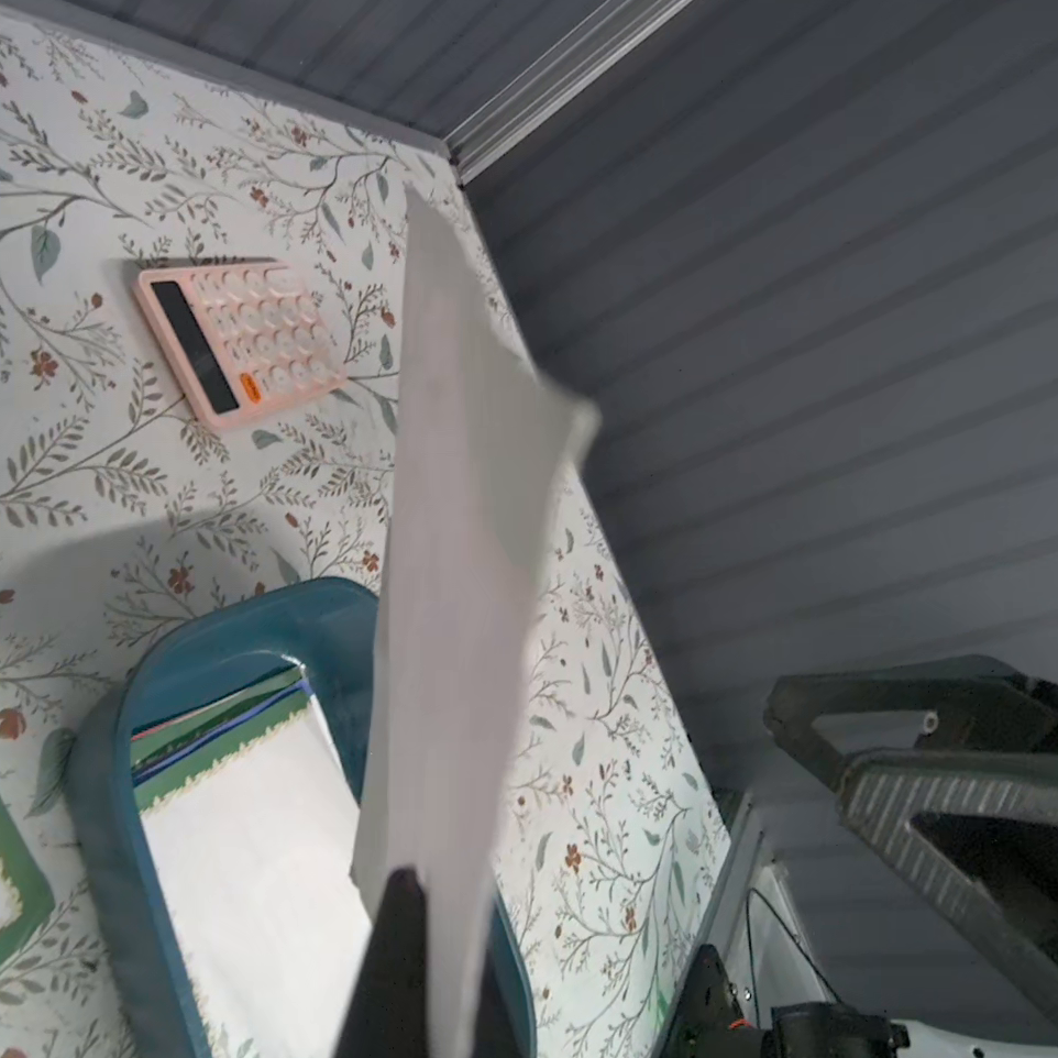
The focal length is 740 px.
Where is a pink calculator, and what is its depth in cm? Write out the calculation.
Pixel: (237, 319)
Endpoints: (209, 266), (281, 412)
Size in pixels = √((281 - 209)² + (412 - 266)²) = 163 px
Actual size ≈ 8.9 cm
Distance from the camera = focal length · actual size / size in pixels = 740 · 8.9 / 163 = 40.4 cm
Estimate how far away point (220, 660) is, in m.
0.345
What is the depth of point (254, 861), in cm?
32.4
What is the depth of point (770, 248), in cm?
69.3
